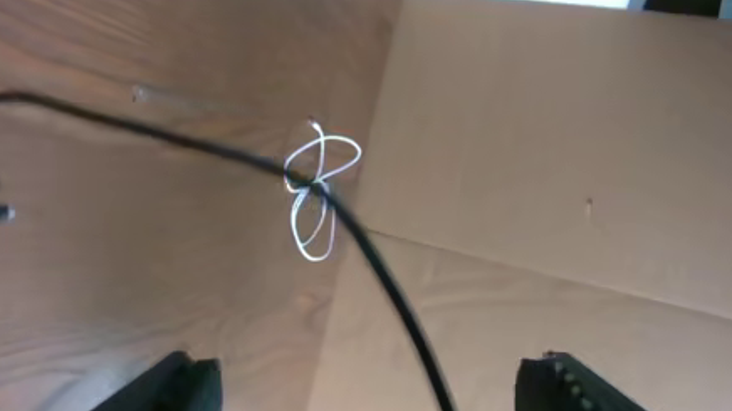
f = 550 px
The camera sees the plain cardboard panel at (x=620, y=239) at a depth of 79.9cm.
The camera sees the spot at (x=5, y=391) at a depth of 36.6cm.
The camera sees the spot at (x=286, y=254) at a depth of 72.0cm.
